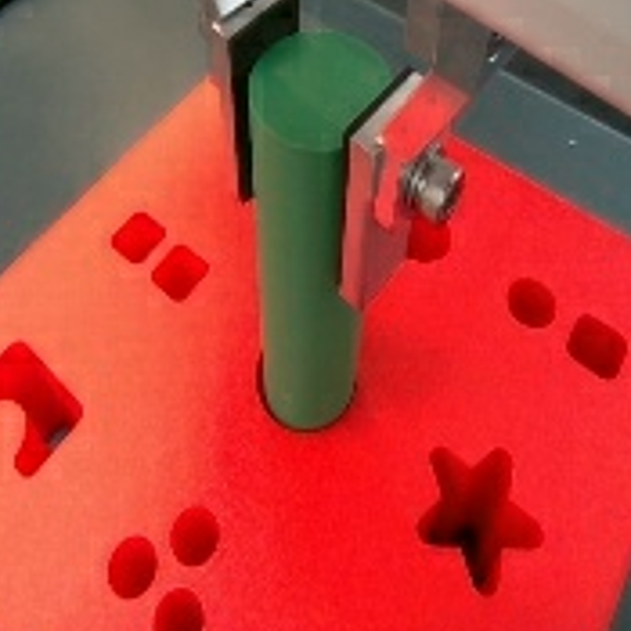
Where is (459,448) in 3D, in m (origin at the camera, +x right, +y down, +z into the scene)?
(0.047, 0.033, 0.186)

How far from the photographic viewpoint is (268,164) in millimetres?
123

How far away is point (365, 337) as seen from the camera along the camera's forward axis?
0.207 m

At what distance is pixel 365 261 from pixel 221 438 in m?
0.085

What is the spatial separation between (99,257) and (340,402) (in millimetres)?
112

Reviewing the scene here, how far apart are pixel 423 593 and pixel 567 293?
0.105 metres

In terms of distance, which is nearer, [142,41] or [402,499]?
[402,499]

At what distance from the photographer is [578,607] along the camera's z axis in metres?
0.163

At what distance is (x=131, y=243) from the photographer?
238 mm

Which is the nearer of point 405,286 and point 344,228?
point 344,228

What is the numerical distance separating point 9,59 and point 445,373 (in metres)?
0.337

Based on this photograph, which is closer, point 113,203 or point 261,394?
point 261,394

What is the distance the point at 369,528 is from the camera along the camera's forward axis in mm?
174

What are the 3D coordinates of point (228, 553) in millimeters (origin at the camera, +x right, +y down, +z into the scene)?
(-27, 55, 170)

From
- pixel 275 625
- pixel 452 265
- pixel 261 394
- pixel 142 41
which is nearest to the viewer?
pixel 275 625

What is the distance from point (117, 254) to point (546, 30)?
0.188 metres

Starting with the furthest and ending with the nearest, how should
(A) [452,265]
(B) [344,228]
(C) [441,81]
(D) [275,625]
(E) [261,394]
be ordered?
(A) [452,265] → (E) [261,394] → (D) [275,625] → (B) [344,228] → (C) [441,81]

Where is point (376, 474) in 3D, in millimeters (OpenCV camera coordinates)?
(20, 39, 182)

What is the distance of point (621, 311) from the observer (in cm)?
21.2

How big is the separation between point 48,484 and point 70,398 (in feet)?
0.098

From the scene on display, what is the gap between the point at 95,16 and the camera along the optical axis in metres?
0.391

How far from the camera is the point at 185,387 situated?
196mm

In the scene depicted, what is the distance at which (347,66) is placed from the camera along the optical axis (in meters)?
0.127
